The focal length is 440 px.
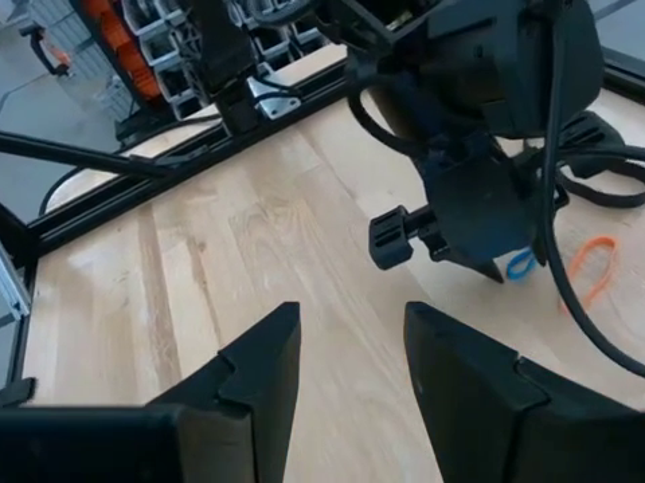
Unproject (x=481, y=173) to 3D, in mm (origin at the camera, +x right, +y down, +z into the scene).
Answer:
(100, -43, 276)

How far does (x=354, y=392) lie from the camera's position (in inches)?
13.54

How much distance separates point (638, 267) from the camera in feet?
1.121

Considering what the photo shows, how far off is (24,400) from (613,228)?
0.586 m

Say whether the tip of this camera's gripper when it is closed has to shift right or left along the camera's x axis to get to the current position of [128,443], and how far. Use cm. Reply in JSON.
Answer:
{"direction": "left", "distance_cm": 2.2}

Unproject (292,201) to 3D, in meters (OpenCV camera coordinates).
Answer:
(-0.037, -0.047, 0.520)

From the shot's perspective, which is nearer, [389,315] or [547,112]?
[547,112]

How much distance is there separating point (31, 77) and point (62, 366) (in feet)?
14.208

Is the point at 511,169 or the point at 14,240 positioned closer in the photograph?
the point at 511,169

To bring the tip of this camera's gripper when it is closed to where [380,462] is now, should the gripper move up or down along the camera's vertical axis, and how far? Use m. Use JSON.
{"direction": "down", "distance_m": 0.137}

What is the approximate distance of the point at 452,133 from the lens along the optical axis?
274mm

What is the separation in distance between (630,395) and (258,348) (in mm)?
311

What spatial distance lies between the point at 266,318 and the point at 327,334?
302mm

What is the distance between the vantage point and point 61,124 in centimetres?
301.7

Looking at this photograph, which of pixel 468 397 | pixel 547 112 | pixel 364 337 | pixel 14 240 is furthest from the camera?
pixel 14 240

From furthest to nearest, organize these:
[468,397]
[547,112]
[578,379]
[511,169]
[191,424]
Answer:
[578,379] > [511,169] > [547,112] > [468,397] > [191,424]

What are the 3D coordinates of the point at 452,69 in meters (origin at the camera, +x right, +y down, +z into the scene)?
(0.070, -0.094, 0.238)

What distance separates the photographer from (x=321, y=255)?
0.450 metres

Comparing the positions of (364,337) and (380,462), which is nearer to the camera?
(380,462)

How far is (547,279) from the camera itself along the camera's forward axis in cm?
35.8

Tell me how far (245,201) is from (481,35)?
0.377 meters

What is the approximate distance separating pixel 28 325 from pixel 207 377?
0.578 metres

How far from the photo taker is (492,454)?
6.5cm

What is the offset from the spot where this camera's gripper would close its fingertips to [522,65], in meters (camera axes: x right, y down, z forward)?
(0.090, -0.105, 0.104)

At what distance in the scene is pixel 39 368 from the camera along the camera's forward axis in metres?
0.464

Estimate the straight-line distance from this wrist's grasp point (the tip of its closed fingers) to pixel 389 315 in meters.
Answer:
0.279

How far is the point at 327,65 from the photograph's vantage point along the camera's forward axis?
694mm
